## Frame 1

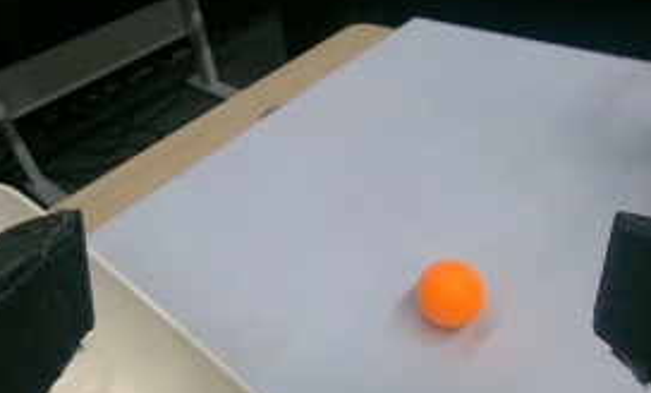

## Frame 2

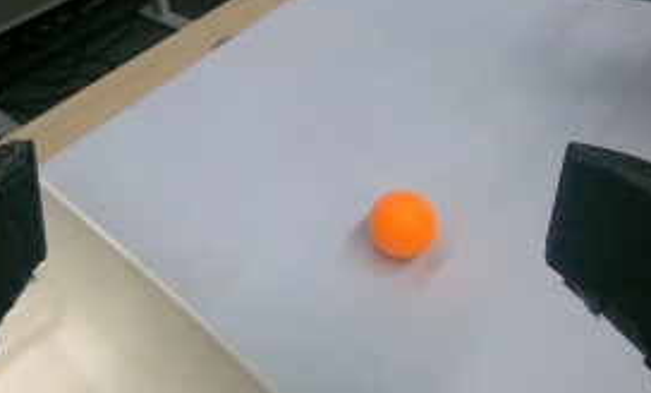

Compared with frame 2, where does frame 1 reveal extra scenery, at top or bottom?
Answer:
Top
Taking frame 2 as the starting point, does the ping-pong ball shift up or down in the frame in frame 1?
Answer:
Down
